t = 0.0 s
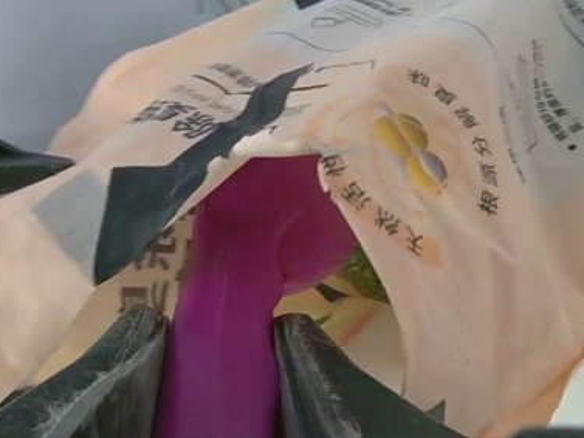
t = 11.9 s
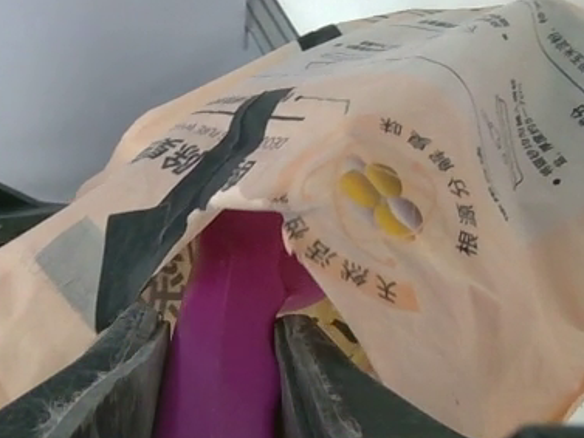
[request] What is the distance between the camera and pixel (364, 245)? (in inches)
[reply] That's 5 inches.
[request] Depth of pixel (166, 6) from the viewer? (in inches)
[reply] I'd estimate 26 inches.
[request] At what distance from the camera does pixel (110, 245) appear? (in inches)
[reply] That's 6 inches.
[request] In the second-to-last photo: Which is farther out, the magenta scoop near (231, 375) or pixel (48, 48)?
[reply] Pixel (48, 48).
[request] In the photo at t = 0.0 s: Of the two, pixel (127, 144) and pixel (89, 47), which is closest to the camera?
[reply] pixel (127, 144)
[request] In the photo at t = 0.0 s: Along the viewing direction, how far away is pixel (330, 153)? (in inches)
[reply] That's 5 inches.
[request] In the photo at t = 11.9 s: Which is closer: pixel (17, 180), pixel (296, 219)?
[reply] Looks like pixel (296, 219).
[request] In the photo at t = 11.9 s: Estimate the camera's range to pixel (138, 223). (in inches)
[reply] Depth: 6 inches.
